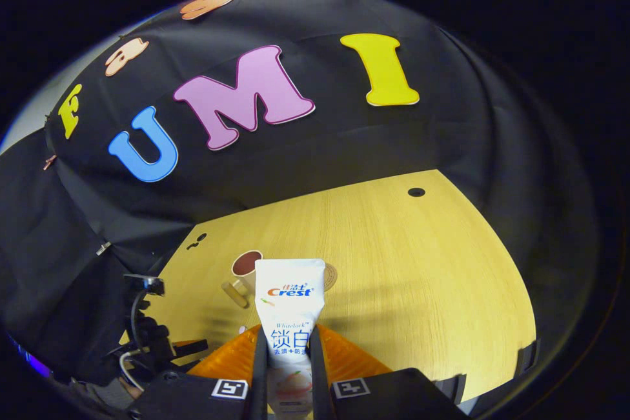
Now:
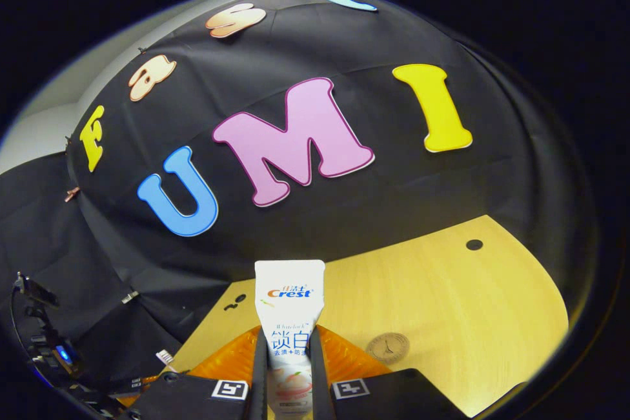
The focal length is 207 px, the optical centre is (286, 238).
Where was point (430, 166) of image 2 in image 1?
[372, 118]
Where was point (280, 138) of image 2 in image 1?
[231, 94]
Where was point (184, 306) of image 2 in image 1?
[153, 251]
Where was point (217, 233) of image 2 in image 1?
[179, 177]
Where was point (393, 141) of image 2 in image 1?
[336, 96]
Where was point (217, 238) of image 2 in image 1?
[179, 183]
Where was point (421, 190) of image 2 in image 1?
[363, 139]
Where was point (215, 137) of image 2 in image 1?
[176, 97]
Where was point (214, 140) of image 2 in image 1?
[175, 99]
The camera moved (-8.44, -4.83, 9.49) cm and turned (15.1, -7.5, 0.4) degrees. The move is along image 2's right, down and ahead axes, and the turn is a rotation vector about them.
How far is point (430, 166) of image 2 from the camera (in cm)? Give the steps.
Same point in image 1: (372, 118)
Lens distortion: too large to triangulate
Depth by eye ≈ 47.3 cm
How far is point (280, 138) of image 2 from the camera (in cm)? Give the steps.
Same point in image 1: (231, 94)
Lens distortion: too large to triangulate
Depth by eye ≈ 50.2 cm
